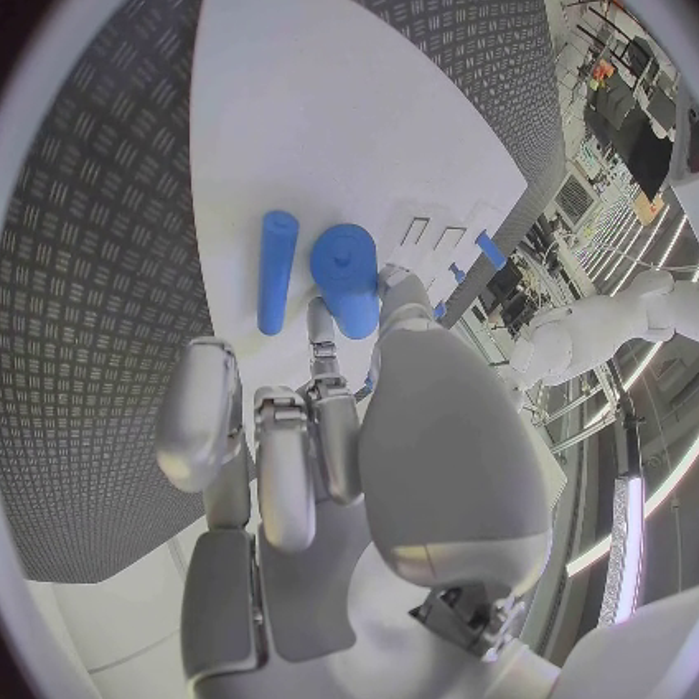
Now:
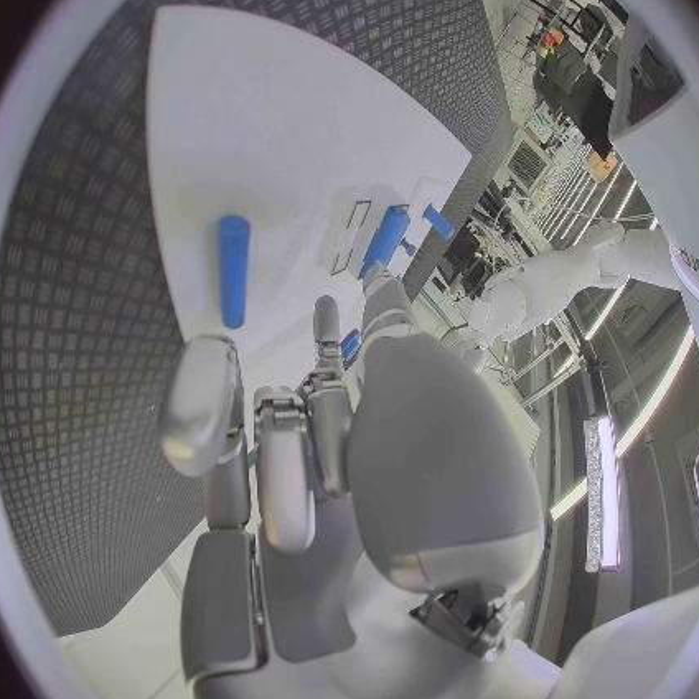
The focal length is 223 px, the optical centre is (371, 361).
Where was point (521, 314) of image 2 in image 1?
[566, 359]
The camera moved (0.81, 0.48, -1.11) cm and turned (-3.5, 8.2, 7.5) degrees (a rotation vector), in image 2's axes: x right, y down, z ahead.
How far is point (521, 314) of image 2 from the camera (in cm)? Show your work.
Match in image 1: (566, 359)
Lens distortion: too large to triangulate
Depth by eye ≈ 35.9 cm
